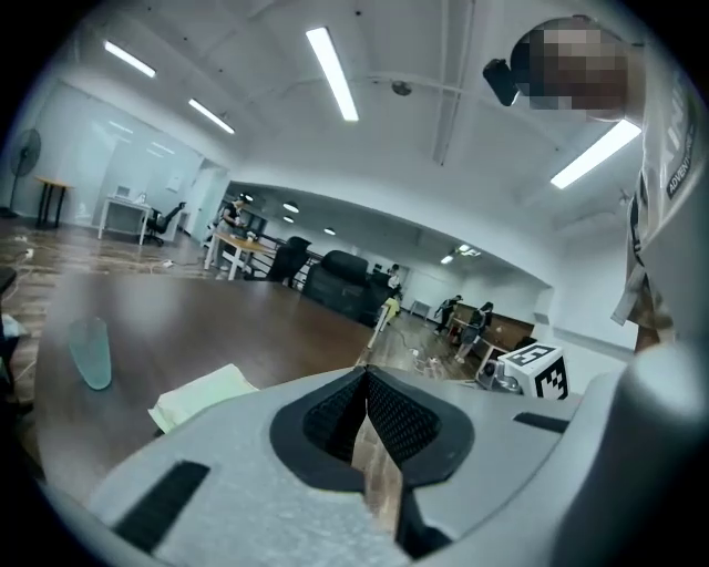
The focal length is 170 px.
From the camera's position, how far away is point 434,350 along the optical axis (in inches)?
140.25

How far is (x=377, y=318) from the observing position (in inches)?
86.39

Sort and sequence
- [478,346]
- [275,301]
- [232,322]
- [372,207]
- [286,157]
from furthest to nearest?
[478,346] → [286,157] → [372,207] → [275,301] → [232,322]

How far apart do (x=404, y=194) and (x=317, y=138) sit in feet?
7.649

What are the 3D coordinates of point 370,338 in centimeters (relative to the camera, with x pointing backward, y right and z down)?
(-87.9, 5.5, 29.9)

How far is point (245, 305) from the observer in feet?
2.069

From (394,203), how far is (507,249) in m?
2.048

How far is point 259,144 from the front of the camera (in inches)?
130.97

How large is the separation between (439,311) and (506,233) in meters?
2.798

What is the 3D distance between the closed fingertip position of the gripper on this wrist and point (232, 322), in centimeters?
57.4

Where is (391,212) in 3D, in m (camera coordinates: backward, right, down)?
(-2.642, 0.519, -1.187)

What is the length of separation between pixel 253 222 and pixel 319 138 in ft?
12.053

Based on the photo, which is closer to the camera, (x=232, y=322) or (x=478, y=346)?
(x=232, y=322)

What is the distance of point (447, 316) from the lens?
14.554 feet

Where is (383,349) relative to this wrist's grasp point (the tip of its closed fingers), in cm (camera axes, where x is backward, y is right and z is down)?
(-259.3, 38.7, 106.9)

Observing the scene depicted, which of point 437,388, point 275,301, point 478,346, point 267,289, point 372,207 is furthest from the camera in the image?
point 478,346

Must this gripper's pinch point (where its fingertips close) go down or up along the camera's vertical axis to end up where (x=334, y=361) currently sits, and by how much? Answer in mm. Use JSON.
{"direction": "down", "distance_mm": 216}

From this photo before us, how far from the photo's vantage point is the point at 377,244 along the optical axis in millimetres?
4635

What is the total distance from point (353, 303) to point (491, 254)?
2.509 metres

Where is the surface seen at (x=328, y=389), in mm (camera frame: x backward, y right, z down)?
(-78, -17, 55)

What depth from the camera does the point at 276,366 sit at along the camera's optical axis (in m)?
0.400

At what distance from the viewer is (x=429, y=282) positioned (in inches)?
175.38

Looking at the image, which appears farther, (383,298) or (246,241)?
(246,241)

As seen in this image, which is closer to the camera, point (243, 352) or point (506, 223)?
point (243, 352)

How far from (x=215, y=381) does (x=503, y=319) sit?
15.797 feet

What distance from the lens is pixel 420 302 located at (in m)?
4.548

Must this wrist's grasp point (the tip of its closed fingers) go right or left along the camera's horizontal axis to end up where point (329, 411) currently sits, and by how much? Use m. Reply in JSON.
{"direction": "left", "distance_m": 0.023}
